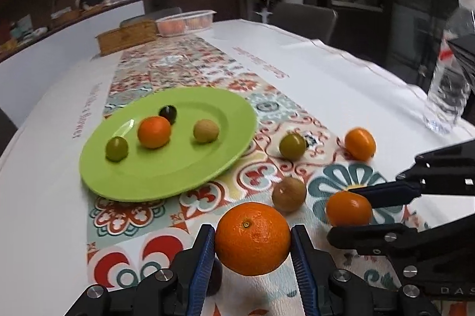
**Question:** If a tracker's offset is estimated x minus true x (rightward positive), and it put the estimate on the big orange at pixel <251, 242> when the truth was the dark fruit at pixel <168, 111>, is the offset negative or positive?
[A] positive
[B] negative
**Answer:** A

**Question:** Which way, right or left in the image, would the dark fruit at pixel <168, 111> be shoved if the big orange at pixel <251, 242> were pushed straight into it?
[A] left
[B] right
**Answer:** A

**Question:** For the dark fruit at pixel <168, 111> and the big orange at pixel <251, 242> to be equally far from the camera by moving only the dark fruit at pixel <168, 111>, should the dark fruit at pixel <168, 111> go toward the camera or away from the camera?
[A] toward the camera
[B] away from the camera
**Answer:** A

